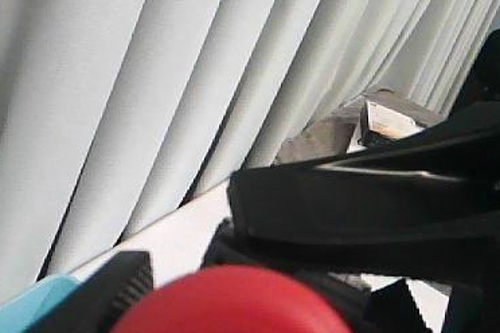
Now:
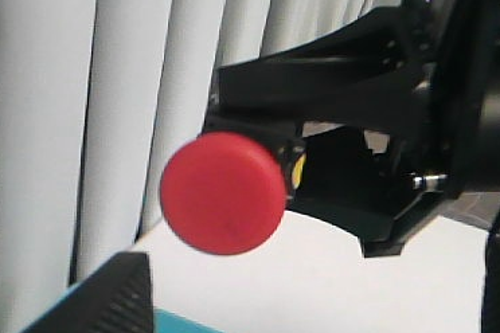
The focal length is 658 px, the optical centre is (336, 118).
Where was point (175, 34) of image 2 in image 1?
[211, 40]
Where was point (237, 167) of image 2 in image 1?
moved
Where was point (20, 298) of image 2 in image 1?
out of view
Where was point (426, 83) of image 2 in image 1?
moved
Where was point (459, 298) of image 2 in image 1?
out of view
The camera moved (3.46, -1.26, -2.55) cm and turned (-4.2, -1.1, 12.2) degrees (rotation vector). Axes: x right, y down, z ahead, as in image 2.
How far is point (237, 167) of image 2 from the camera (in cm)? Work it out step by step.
Same point in image 1: it moved, so can't triangulate
Estimated depth ≈ 19.4 cm
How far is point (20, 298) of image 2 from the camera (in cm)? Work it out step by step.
Same point in image 1: out of view, so can't triangulate
Estimated depth ≈ 56.3 cm
